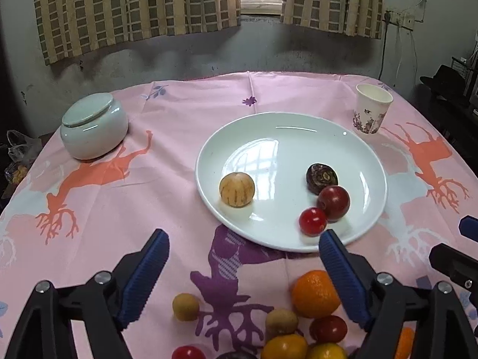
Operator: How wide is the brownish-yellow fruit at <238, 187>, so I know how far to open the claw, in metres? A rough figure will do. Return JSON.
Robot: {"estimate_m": 0.04}
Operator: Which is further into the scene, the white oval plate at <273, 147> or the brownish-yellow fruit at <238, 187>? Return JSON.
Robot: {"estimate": "white oval plate"}
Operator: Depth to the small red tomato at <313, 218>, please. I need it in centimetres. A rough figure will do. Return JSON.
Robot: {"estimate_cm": 23}
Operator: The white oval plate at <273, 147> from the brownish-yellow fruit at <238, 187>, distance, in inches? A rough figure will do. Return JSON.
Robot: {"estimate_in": 5}
